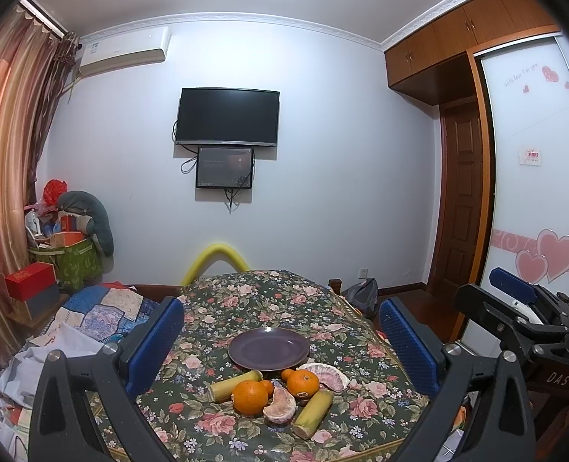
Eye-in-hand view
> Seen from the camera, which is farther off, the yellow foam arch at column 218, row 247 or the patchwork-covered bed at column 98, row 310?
the yellow foam arch
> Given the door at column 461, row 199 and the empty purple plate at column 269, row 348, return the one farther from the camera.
the door
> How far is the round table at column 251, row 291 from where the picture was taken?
0.85m
